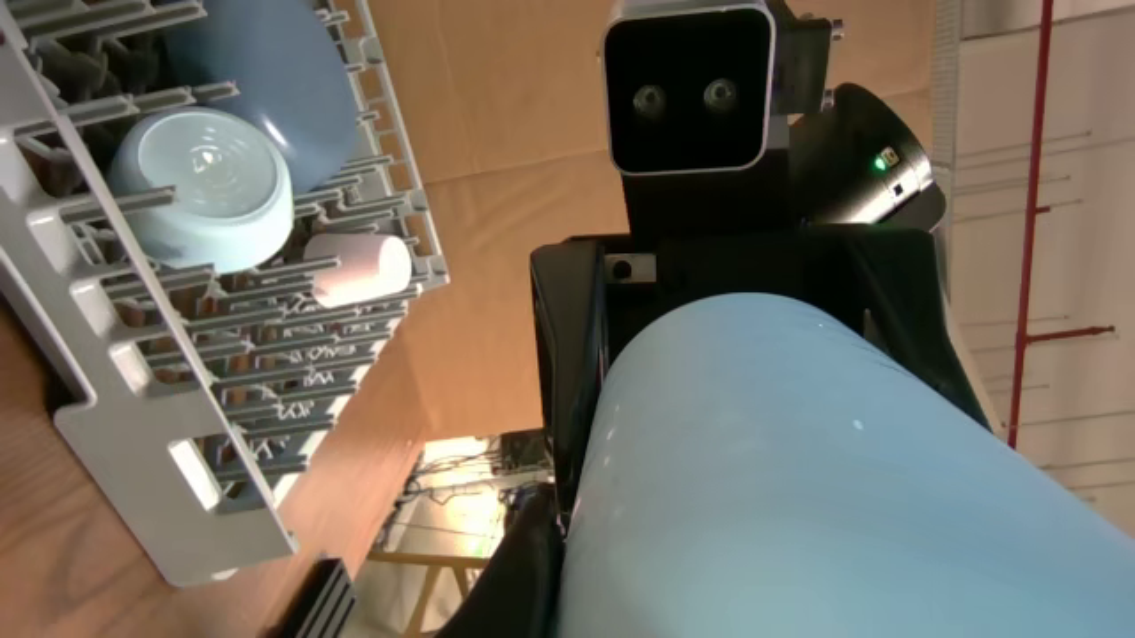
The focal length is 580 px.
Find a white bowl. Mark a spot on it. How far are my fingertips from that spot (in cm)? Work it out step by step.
Where the fingertips would meet: at (566, 523), depth ≈ 9.5 cm
White bowl: at (190, 149), depth ≈ 37.9 cm
Forward = object depth - fingertip depth = 37.9 - 9.5 = 28.4 cm
Right of the fingertips ≈ -25.2 cm
Down from the fingertips ≈ -14.7 cm
Straight-line distance = √(forward² + right² + down²) = √(28.4² + (-25.2)² + (-14.7)²) = 40.7 cm
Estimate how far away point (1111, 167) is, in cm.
282.4
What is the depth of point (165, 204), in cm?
34.8
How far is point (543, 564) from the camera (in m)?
0.066
